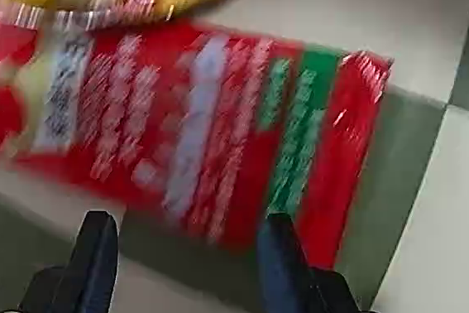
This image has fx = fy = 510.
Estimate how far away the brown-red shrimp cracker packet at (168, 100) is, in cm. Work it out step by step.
True size ≈ 5.0 cm
Edge pixels: (146, 211), (185, 21)
Size in the image = sqrt((185 - 146)^2 + (211 - 21)^2) = 194 px
Distance = focal length * true size / size in the image = 510 * 5.0 / 194 = 13.1 cm
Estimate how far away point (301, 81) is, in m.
0.116
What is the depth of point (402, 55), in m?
0.114
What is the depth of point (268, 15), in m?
0.126
